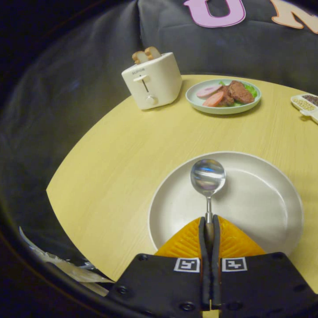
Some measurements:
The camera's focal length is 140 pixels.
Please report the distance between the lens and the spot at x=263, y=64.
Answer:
roughly 35.9 centimetres
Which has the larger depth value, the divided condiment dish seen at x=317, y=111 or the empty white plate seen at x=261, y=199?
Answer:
the divided condiment dish
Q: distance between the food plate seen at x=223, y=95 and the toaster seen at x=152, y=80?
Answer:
roughly 19.9 centimetres
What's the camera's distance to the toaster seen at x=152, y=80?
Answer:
roughly 34.5 centimetres
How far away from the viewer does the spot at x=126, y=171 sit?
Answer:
roughly 31.2 centimetres
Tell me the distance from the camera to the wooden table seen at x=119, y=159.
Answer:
roughly 34.9 centimetres
